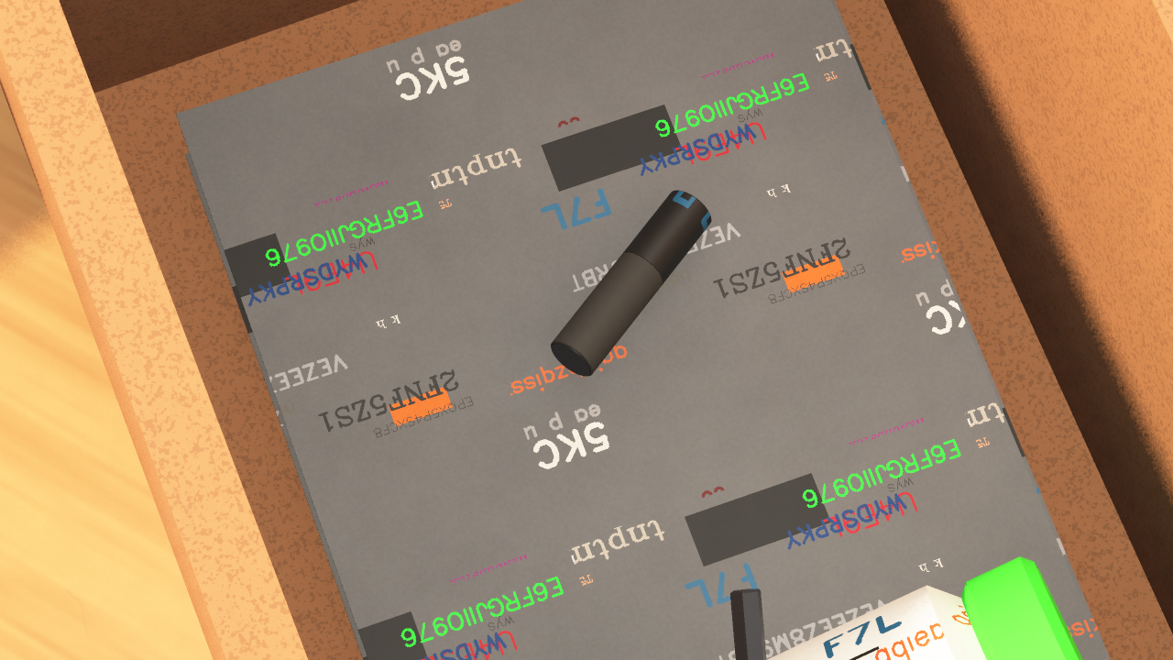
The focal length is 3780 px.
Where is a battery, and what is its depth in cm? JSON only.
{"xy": [630, 283], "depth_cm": 77.1}
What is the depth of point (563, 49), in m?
0.803
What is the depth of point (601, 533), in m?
0.768
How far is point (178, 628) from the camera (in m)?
0.787
